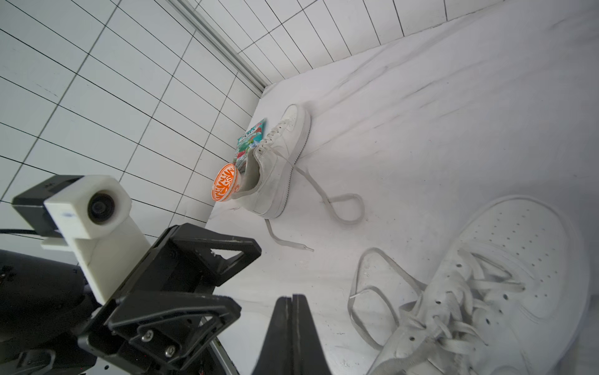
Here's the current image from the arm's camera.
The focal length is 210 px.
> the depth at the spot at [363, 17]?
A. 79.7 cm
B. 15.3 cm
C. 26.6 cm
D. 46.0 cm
D
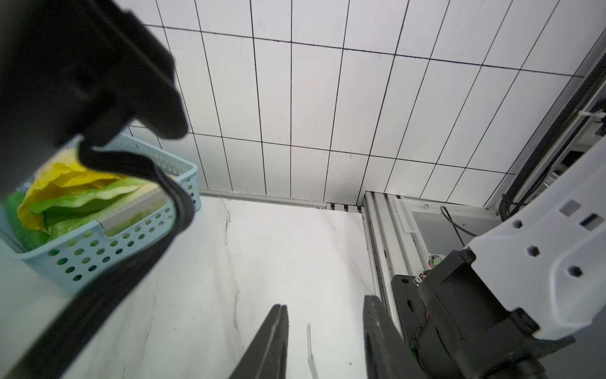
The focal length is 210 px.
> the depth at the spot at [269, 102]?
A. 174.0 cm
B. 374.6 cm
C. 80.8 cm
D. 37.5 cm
D
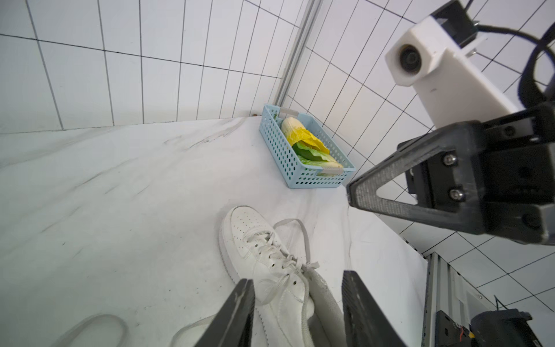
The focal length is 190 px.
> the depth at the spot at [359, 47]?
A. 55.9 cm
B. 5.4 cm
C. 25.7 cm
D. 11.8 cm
A
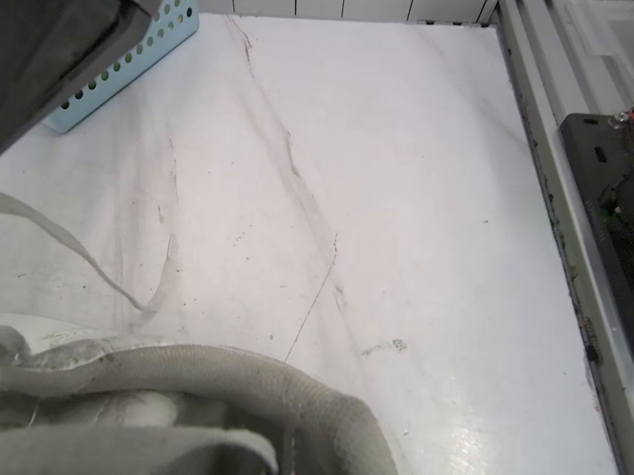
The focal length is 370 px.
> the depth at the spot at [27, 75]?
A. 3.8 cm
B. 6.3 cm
B
